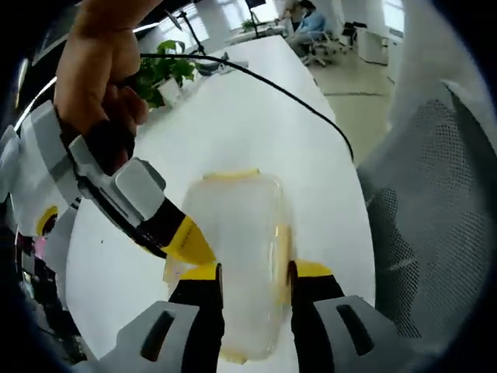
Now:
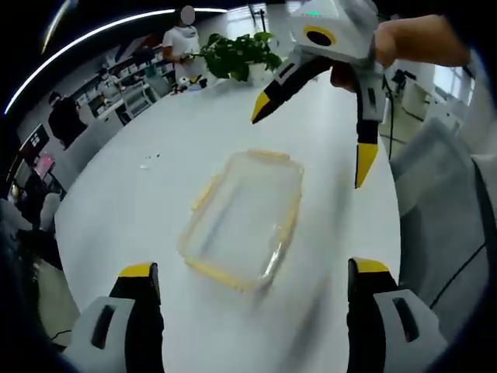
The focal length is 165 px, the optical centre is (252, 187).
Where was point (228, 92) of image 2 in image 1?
[151, 126]
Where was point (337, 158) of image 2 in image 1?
[261, 205]
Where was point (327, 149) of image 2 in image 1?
[246, 192]
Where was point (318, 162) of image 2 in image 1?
[231, 224]
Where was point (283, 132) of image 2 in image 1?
[190, 180]
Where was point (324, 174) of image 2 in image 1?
[241, 247]
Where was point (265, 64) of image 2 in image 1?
[176, 78]
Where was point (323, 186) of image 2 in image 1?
[239, 271]
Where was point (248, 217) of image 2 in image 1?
hidden
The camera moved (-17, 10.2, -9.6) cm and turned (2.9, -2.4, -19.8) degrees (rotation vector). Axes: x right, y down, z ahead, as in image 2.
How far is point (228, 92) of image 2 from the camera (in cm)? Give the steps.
Match in image 1: (151, 126)
Lens distortion: too large to triangulate
Estimated depth ≈ 66.0 cm
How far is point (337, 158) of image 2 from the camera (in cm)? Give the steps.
Match in image 1: (261, 205)
Lens distortion: too large to triangulate
Estimated depth ≈ 31.6 cm
